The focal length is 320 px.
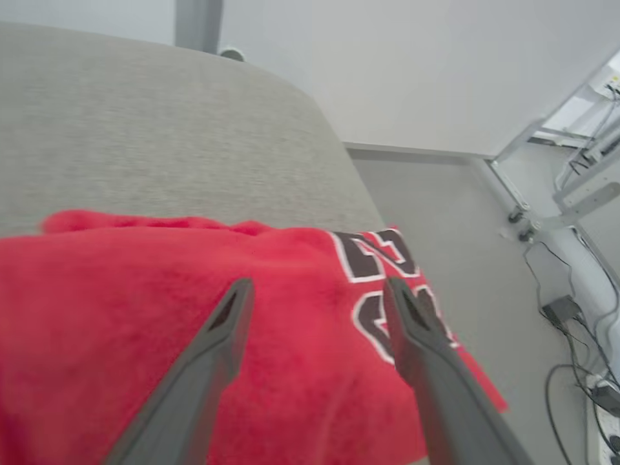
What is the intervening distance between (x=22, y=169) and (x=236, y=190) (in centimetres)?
12.3

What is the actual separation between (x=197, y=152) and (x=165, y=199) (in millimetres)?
57

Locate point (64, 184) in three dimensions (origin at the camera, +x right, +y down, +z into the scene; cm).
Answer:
(-14.1, -2.8, 18.1)

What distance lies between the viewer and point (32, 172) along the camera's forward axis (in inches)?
6.98

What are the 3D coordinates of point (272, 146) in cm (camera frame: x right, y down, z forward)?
(-3.2, -7.4, 27.5)

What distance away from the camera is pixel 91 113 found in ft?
0.730

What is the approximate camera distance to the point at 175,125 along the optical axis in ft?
0.816

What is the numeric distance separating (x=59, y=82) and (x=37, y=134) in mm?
64

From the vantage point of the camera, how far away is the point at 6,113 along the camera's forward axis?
0.642 ft

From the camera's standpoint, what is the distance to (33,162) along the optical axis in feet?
0.596

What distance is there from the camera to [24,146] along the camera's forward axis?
0.185 metres

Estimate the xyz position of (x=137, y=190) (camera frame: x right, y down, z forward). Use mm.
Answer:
(-106, -26, 196)

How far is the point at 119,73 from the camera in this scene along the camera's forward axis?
0.263m

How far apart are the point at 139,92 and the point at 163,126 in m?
0.047

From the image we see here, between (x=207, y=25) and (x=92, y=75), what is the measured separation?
23.1 cm

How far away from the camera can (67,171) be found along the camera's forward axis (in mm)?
186

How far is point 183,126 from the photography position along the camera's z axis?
0.823ft

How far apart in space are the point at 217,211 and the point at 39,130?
123 mm
